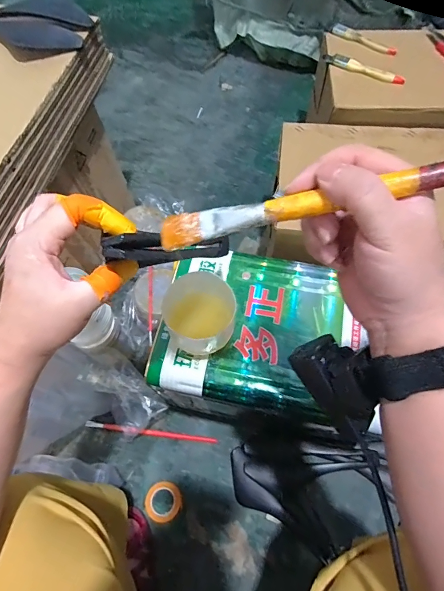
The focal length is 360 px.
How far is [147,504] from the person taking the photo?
2.006 ft

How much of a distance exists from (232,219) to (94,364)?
18.67 inches

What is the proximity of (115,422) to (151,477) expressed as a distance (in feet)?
0.413

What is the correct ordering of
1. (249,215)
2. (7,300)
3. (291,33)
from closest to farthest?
(249,215) < (7,300) < (291,33)

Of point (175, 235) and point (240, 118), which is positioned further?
point (240, 118)

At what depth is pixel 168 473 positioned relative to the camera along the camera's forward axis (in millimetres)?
657

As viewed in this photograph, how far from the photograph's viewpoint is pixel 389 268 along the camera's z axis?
0.629ft

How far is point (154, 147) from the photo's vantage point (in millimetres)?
1000

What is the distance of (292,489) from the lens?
0.611 meters

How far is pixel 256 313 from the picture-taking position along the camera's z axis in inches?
20.22

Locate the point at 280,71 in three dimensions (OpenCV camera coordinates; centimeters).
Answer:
(18.1, -68.8, 109.3)

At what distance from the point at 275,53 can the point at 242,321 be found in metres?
1.001

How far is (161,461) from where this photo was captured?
0.664m

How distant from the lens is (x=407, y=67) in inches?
27.28

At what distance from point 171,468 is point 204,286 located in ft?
1.235

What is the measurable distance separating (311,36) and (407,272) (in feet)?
3.525

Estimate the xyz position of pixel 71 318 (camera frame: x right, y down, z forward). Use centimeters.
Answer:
(-10.4, 1.6, 24.7)

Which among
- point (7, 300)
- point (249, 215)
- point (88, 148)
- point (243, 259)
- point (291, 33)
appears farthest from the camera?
point (291, 33)

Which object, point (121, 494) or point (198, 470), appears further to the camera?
point (198, 470)

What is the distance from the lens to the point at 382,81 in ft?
2.240

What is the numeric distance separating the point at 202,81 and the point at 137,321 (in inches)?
32.40

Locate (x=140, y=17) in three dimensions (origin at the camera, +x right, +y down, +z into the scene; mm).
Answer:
(-286, -981, 1253)

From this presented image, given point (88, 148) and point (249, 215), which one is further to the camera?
point (88, 148)
